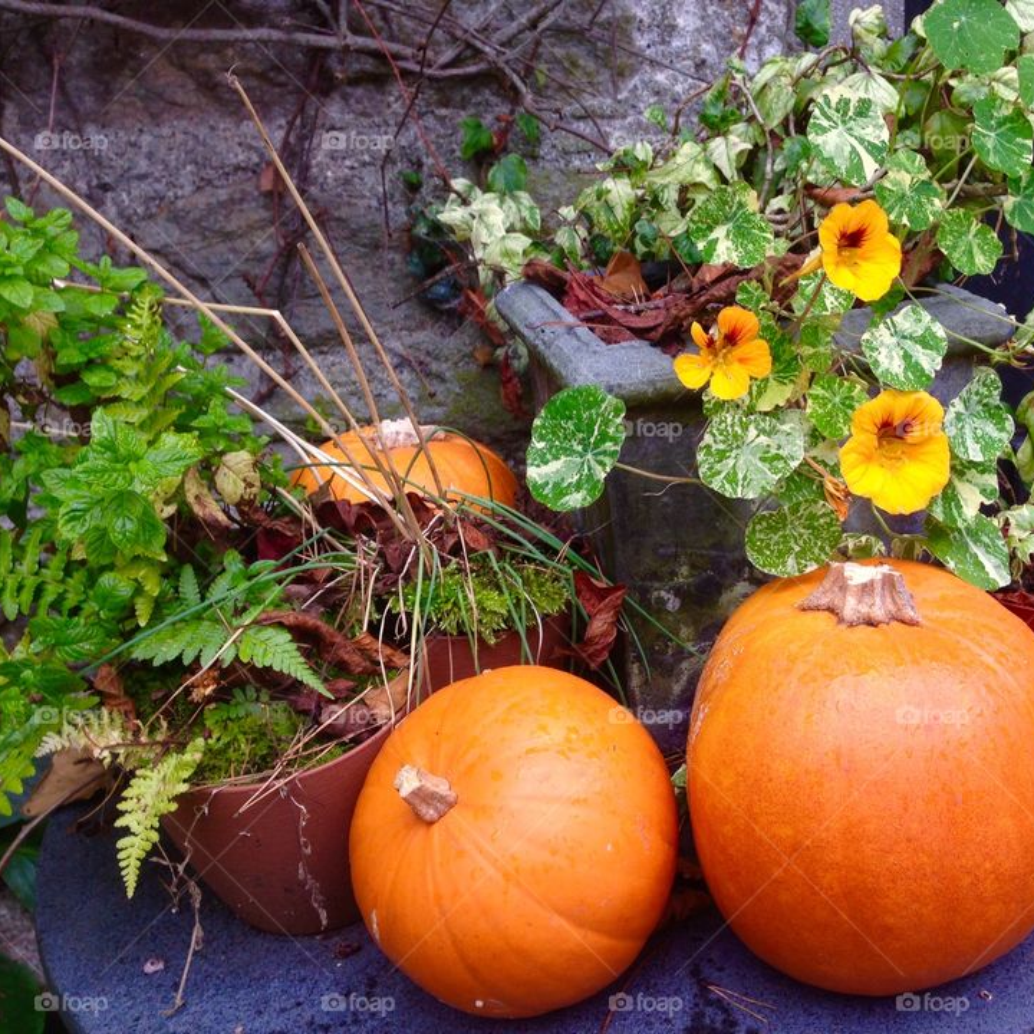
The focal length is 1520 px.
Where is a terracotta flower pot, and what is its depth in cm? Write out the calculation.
Position in the image: (277, 843)
Edge pixels: (197, 875), (389, 731)
Size in the image = √((389 - 197)² + (875 - 731)²) = 240 px
True size ≈ 14.8 cm
Depth = focal length × true size / size in the image = 1520 × 14.8 / 240 = 93.7 cm
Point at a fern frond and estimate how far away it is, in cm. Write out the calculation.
Position in the image: (151, 807)
Edge pixels: (125, 893), (191, 743)
Size in the image = √((191 - 125)² + (893 - 743)²) = 164 px
True size ≈ 9.4 cm
Depth = focal length × true size / size in the image = 1520 × 9.4 / 164 = 87.1 cm
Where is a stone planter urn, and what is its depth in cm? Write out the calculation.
Position in the image: (684, 516)
Edge pixels: (628, 701), (856, 309)
Size in the image = √((856 - 628)² + (701 - 309)²) = 453 px
True size ≈ 31.7 cm
Depth = focal length × true size / size in the image = 1520 × 31.7 / 453 = 106.4 cm
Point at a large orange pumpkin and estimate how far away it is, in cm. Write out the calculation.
Position in the image: (882, 777)
Edge pixels: (852, 566), (912, 988)
Size in the image = √((912 - 852)² + (988 - 566)²) = 426 px
True size ≈ 24.1 cm
Depth = focal length × true size / size in the image = 1520 × 24.1 / 426 = 86.0 cm
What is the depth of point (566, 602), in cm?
105.2
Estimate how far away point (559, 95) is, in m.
1.38
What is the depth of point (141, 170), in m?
1.36
